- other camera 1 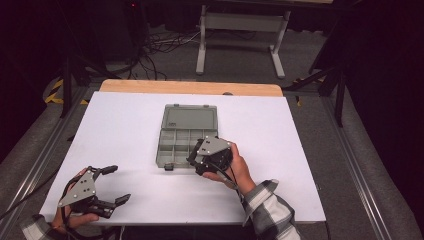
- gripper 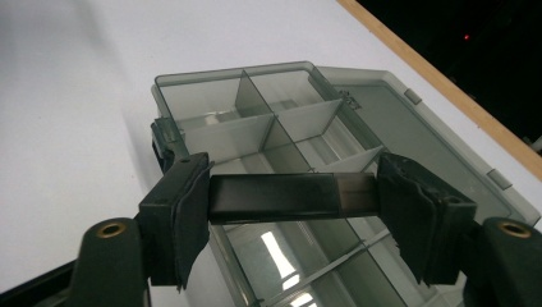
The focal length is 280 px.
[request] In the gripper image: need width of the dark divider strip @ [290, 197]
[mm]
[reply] 14
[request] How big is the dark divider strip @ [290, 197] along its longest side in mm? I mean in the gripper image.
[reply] 51
